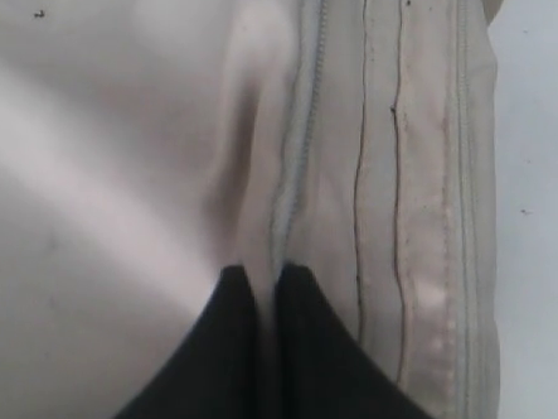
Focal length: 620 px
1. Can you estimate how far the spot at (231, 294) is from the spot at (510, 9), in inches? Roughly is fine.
About 13 inches apart.
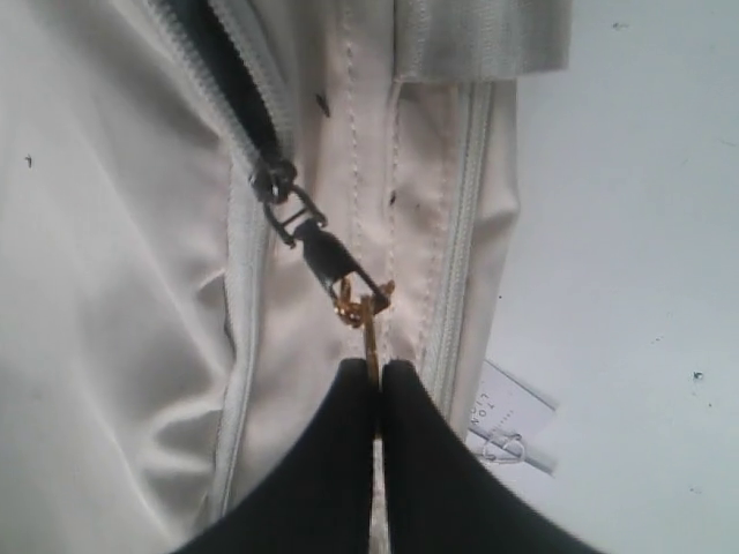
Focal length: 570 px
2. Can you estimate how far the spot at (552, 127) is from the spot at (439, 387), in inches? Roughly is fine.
About 6 inches apart.
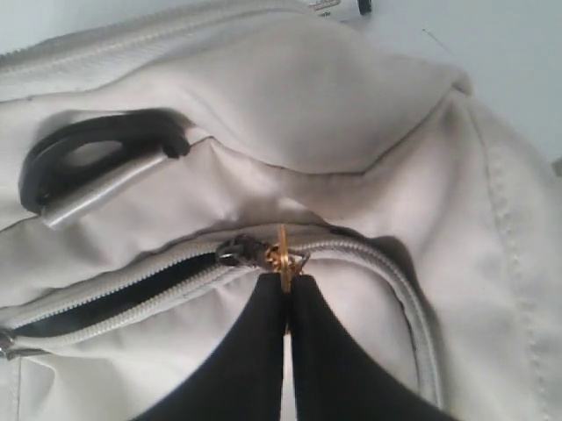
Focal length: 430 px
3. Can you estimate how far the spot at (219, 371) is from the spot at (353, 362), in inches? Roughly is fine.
About 1 inch apart.
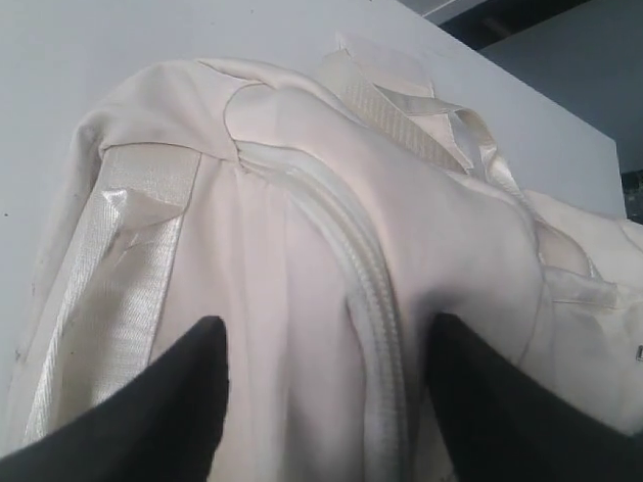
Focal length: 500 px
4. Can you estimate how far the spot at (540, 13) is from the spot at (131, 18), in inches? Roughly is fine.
About 54 inches apart.
